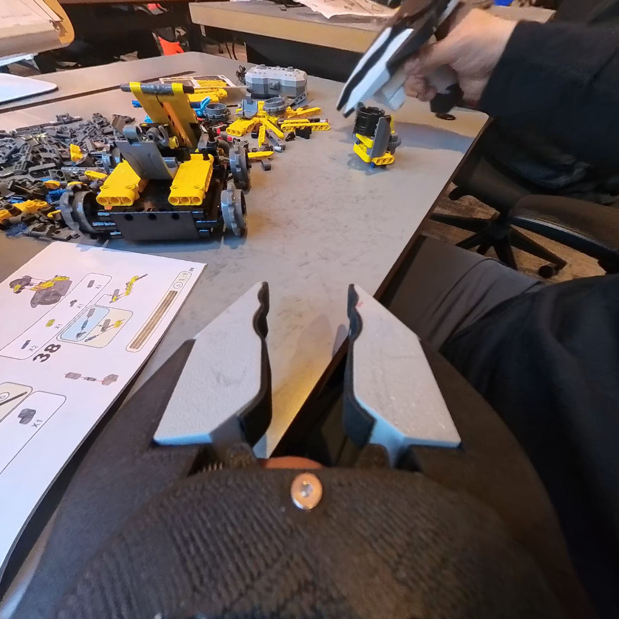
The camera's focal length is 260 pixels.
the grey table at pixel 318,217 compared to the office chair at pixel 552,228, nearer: grey table
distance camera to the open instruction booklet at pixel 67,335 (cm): 15.5
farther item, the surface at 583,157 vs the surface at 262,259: surface at 583,157
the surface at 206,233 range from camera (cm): 20.6
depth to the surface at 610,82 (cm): 26.0
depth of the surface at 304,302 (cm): 18.3
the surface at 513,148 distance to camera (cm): 77.9
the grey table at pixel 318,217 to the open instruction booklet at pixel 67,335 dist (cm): 20.6
